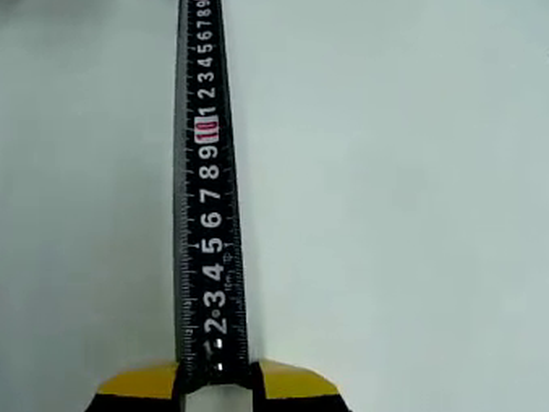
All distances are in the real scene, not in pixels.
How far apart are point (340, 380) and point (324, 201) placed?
3.15 inches

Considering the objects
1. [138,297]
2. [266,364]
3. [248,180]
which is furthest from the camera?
[248,180]

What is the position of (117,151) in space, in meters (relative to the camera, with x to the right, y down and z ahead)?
(-0.073, -0.026, 0.147)

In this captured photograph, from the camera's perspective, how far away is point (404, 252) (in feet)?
0.513

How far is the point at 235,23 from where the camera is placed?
183 millimetres

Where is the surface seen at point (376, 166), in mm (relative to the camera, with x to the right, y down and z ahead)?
(52, -19, 167)

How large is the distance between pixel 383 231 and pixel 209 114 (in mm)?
96

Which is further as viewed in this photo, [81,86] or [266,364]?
[81,86]

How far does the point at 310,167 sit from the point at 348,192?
0.022m

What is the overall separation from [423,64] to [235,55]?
0.124 meters

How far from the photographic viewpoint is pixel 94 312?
124 mm

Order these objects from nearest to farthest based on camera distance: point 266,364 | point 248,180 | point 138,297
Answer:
point 266,364, point 138,297, point 248,180

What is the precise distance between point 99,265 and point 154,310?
3.1cm

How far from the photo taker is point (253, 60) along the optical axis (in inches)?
6.90

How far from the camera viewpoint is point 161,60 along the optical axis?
0.167 metres

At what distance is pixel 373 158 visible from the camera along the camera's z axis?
6.63 inches

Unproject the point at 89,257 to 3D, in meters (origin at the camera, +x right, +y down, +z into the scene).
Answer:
(-0.078, 0.022, 0.131)

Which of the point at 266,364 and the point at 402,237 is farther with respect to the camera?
the point at 402,237

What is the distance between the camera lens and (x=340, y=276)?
0.148 m

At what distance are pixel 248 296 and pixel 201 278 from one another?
2.5 centimetres

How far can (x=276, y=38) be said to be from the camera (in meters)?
0.184

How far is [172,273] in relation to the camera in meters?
0.135
